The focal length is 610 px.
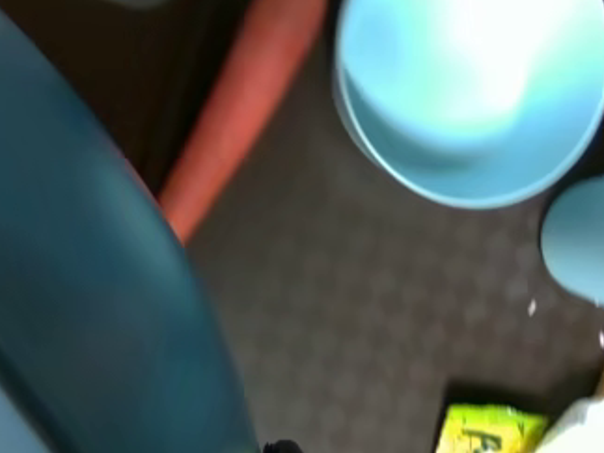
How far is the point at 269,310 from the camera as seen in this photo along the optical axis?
0.934 ft

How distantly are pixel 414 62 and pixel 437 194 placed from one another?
0.08 meters

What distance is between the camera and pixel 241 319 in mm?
282

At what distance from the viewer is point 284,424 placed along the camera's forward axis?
0.948 ft

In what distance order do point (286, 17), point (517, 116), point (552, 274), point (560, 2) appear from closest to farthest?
point (286, 17), point (560, 2), point (517, 116), point (552, 274)

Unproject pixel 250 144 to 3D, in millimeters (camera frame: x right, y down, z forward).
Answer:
(-23, -35, 264)

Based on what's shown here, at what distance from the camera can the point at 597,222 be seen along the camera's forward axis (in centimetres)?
27.2

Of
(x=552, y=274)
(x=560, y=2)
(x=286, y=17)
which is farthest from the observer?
(x=552, y=274)

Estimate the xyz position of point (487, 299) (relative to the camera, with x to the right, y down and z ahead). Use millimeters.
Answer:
(92, 37, 312)

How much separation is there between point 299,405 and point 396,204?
0.11 metres

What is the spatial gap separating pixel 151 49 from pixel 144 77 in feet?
0.04

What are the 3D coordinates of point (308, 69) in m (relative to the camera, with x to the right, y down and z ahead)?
(0.002, -0.072, 0.284)

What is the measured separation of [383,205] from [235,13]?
112mm

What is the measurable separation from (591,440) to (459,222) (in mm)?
125

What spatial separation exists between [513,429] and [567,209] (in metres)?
0.11

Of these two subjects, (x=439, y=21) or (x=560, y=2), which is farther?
(x=439, y=21)

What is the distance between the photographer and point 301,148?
11.22 inches

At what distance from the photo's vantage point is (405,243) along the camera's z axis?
0.30 m

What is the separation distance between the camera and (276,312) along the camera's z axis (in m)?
0.29

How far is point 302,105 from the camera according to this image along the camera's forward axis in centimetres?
28.4

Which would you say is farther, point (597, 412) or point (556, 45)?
point (597, 412)

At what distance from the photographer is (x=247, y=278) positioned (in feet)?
0.92
